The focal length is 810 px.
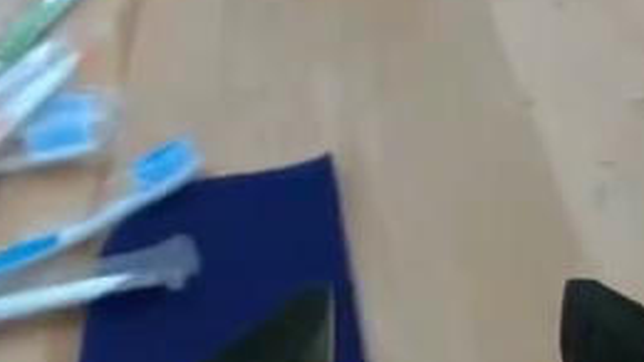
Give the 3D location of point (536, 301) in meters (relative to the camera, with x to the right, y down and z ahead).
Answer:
(0.075, 0.042, 0.278)

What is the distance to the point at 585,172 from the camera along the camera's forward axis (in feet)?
1.054

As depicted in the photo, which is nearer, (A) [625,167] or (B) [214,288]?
(B) [214,288]

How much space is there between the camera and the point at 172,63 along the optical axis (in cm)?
40.9

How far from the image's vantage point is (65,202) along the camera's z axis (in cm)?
34.0

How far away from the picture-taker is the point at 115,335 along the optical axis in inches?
11.22

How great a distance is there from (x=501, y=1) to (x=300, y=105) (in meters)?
0.130

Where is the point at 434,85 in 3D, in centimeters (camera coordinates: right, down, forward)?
(5.3, -4.5, 37.4)

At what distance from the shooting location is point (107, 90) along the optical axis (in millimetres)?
396

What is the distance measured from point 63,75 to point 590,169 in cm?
24.0

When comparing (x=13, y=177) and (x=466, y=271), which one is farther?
(x=13, y=177)

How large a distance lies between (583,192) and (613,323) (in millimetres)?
237

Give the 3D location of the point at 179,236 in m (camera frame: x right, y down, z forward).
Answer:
(-0.055, 0.022, 0.315)

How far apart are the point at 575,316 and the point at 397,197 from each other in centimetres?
22.5

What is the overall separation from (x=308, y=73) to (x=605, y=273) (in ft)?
0.574

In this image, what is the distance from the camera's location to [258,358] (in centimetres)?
8.0

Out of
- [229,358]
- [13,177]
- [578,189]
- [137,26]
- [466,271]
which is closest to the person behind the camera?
[229,358]

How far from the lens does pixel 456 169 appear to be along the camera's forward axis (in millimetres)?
330

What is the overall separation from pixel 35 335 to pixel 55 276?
2.4 centimetres

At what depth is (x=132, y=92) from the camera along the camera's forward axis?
0.393m

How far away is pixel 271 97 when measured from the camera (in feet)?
1.243

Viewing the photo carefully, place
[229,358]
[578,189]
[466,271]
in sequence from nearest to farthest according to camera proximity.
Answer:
[229,358], [466,271], [578,189]

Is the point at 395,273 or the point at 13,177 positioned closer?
the point at 395,273
